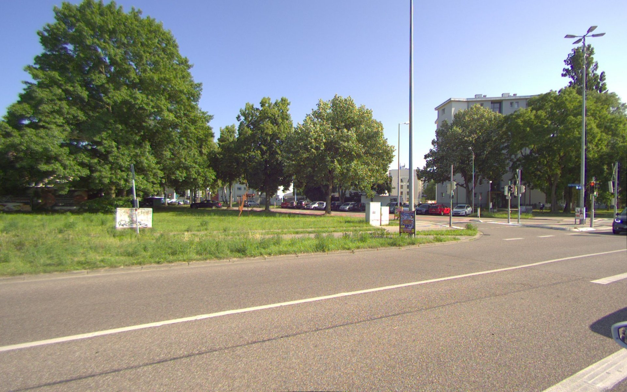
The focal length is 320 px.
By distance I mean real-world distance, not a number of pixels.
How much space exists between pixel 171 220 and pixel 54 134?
17114 millimetres

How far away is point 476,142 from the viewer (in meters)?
51.2

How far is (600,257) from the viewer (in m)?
8.86

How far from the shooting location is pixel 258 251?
8.94 m

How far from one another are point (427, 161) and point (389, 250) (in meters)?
51.4

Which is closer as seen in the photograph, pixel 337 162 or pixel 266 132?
pixel 337 162

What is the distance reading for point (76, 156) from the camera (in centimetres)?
2899

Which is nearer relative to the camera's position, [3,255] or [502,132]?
[3,255]

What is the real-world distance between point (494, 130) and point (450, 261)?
4921 cm

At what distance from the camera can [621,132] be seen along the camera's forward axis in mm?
41967

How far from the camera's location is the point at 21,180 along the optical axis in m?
29.7

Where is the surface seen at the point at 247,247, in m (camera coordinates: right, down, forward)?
(-1.91, 1.32, 8.99)

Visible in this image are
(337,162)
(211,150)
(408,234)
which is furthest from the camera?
(211,150)

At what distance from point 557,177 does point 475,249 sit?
4940cm

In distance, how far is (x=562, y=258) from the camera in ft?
28.6

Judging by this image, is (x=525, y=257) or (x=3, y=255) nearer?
(x=3, y=255)

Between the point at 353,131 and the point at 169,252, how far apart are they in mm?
23571

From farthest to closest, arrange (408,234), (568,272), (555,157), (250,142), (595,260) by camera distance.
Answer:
1. (555,157)
2. (250,142)
3. (408,234)
4. (595,260)
5. (568,272)

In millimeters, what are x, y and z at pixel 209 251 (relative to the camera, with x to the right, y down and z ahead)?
(-2893, 1371, 8707)

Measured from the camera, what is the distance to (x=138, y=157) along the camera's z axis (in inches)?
1153

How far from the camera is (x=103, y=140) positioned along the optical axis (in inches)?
1129

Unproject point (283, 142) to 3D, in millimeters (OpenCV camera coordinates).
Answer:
(-3544, -5812, 34867)

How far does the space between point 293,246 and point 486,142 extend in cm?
6147
